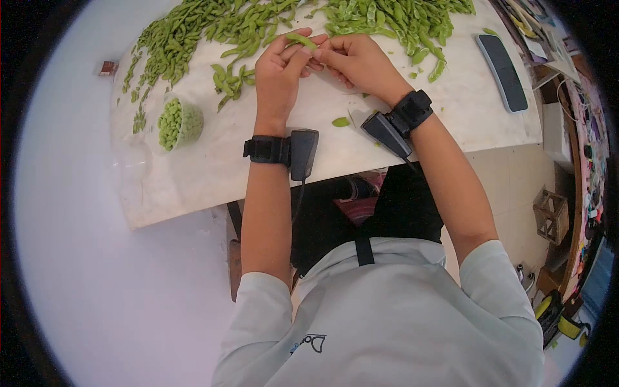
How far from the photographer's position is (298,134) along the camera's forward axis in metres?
0.25

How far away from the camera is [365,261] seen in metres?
0.37

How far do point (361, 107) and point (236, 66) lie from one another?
229 millimetres

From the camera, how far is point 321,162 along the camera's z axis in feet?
0.93

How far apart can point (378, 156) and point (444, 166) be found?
0.10 meters

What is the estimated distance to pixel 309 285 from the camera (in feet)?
1.36

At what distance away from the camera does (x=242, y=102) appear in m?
0.29

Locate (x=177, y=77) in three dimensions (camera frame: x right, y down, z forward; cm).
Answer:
(-30.3, -27.0, 28.2)

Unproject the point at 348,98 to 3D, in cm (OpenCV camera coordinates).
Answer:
(4.4, -15.1, 25.7)

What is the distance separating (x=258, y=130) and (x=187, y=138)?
0.16 meters

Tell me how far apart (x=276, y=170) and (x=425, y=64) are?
28.2 cm

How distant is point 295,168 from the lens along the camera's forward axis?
266 millimetres

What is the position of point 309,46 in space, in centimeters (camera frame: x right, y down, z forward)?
(-1.0, -19.8, 19.3)

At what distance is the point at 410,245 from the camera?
0.37 metres

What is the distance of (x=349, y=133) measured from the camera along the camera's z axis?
0.883ft

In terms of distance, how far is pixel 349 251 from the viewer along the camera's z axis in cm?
41.3
